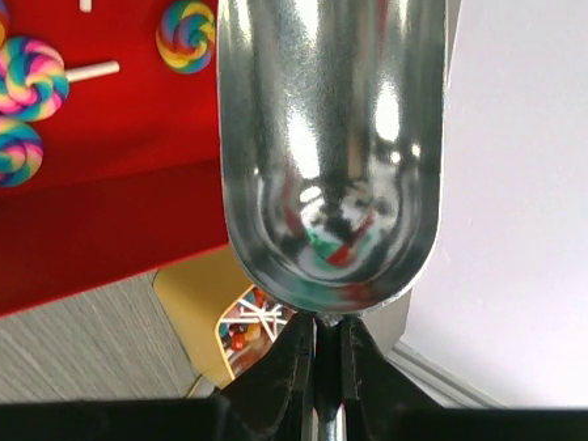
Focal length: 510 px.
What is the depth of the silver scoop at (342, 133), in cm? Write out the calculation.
True span ≈ 5.9 cm
Edges: (221, 133), (441, 133)
Span in the image = 441 - 221 = 220 px
Depth = focal length * true span / span in the image = 510 * 5.9 / 220 = 13.7 cm
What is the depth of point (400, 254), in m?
0.14
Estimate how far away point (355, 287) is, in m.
0.14
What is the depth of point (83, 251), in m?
0.18
